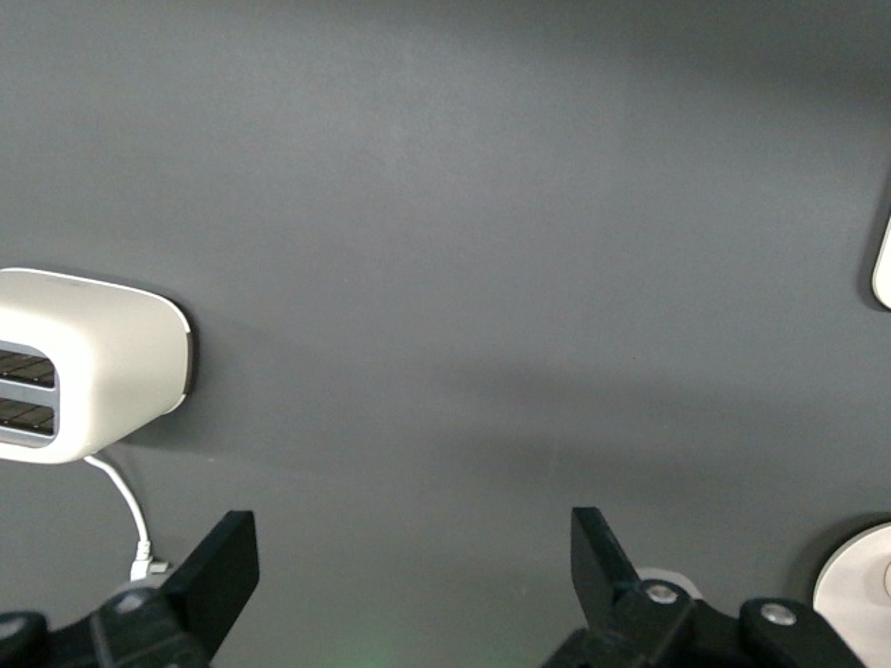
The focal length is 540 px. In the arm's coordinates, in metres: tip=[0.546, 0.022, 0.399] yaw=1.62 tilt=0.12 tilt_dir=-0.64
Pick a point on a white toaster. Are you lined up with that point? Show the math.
White toaster: at (84, 363)
Spot straight below the gripper: (469, 330)
Error right in the picture ~ -0.301 m
Error up in the picture ~ 0.001 m
Picture right, in the arm's axes = (cos(yaw), sin(yaw)) = (cos(1.62), sin(1.62)) = (-0.049, 0.999)
Picture up, in the arm's axes = (-sin(yaw), cos(yaw)) = (-0.999, -0.049)
Move = error right * picture right + error up * picture up = -0.301 * (-0.049, 0.999) + 0.001 * (-0.999, -0.049) = (0.014, -0.301) m
Target = tip + move = (0.546, 0.022) + (0.014, -0.301) = (0.560, -0.279) m
Distance to move = sqrt(0.014**2 + (-0.301)**2) = 0.301 m
Lined up (within 0.02 m)? 0.301 >= 0.02, so no
